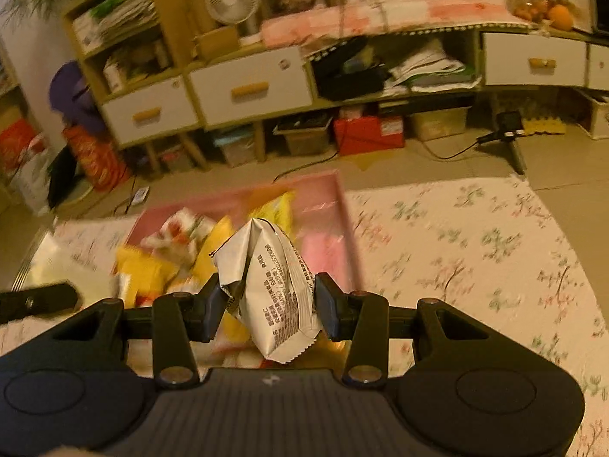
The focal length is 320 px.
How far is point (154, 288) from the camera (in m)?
0.297
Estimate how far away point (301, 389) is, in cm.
5.3
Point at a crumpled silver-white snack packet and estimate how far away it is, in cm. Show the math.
Position in the image: (268, 284)
Edges: (236, 233), (308, 348)
Size in pixels = √((308 - 236)² + (348 - 233)²) = 136 px
True size ≈ 5.6 cm
Depth = focal length · true size / size in pixels = 320 · 5.6 / 136 = 13.2 cm
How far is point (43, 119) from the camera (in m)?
1.473
